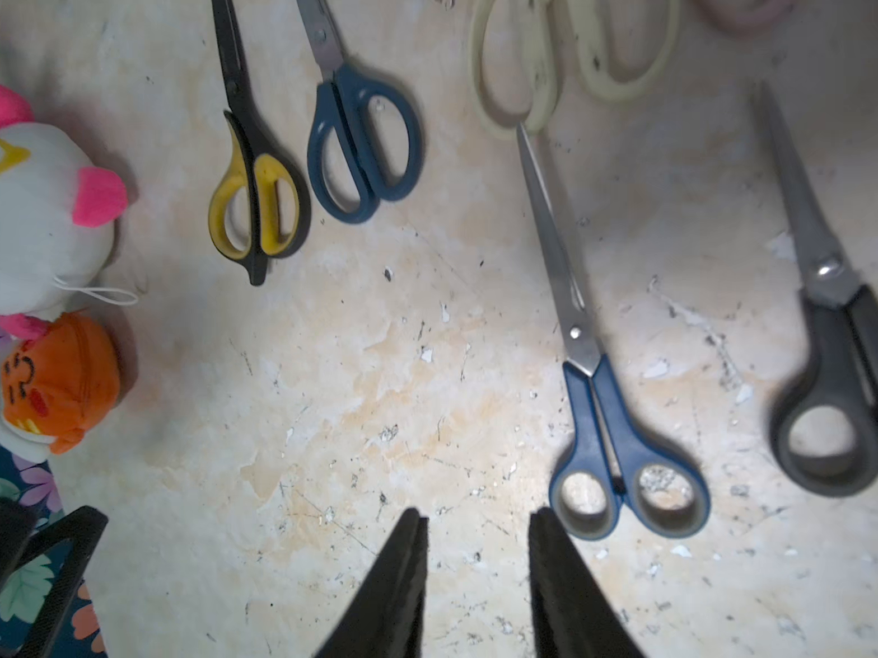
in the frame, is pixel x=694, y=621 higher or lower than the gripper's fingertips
Lower
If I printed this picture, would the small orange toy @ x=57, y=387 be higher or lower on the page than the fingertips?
Higher
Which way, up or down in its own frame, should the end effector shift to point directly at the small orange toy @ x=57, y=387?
Down
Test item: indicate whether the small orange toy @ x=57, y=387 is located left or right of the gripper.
Left
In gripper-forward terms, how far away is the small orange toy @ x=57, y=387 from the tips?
Around 156 mm
